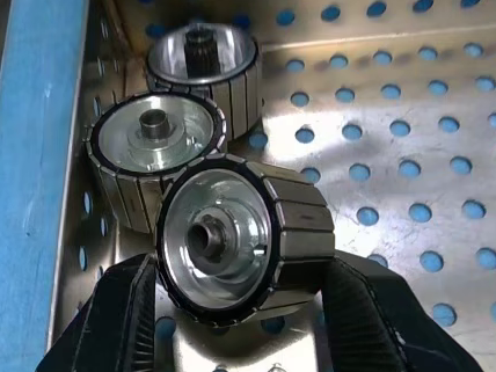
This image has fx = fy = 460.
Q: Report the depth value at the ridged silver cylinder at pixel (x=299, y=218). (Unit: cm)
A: 9.7 centimeters
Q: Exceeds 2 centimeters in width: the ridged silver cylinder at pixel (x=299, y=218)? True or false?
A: true
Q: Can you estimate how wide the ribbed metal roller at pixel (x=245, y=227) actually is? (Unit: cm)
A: 4.0 centimeters
